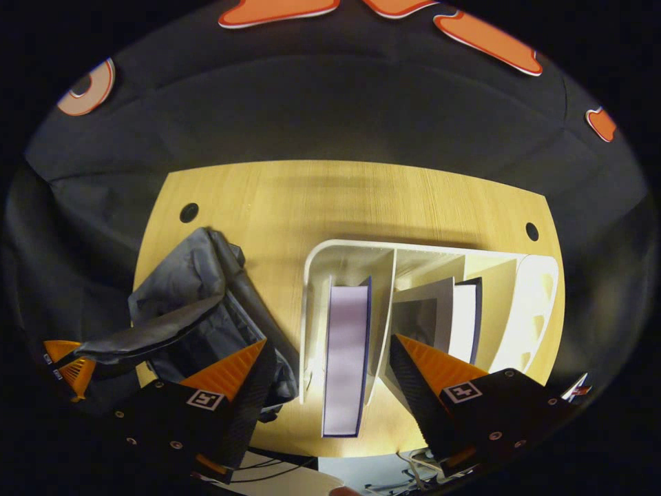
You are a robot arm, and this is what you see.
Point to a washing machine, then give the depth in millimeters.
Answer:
No washing machine in view, so I can't say.
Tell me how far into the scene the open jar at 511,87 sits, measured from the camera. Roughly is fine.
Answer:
The camera can't see the open jar from here.
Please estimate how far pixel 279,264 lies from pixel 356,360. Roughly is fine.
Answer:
~309 millimetres
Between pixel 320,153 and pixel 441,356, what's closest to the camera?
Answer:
Pixel 441,356
